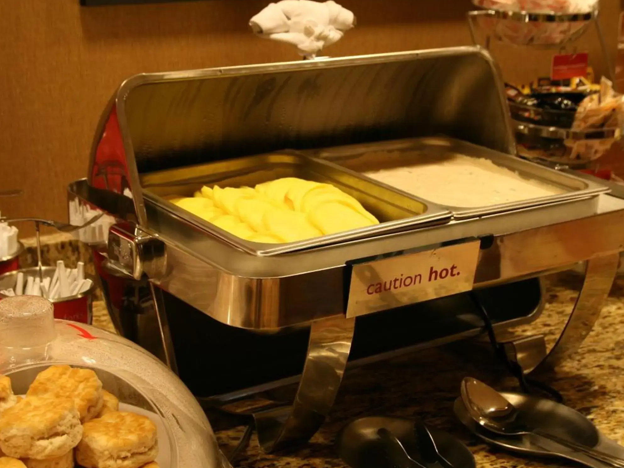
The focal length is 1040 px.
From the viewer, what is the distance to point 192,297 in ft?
3.57

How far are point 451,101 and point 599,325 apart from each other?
43 centimetres

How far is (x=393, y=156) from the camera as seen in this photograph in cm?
148

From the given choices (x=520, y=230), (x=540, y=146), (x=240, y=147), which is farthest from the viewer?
(x=540, y=146)

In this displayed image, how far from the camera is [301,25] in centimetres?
135

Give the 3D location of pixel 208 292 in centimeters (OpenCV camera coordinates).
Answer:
(-11, 6, 106)

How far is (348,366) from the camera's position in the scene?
1319 mm

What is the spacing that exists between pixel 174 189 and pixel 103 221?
0.14 meters

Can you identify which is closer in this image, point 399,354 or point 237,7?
point 399,354

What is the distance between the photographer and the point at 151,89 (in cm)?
126

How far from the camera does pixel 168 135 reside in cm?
134

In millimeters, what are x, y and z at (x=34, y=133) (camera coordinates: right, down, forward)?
(-406, -147, 1520)

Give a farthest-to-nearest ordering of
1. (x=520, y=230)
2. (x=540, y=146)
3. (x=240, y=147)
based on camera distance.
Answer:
1. (x=540, y=146)
2. (x=240, y=147)
3. (x=520, y=230)

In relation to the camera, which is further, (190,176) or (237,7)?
(237,7)

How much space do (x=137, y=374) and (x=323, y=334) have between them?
0.20m

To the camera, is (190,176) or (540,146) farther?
(540,146)

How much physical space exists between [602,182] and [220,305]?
0.57 metres

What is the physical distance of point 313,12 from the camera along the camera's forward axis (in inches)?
53.6

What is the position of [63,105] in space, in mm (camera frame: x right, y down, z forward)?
(-365, -190, 1529)

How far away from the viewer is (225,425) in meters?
1.26

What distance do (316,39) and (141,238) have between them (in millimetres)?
412

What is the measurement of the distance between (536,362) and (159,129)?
603 mm

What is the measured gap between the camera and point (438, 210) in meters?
1.20
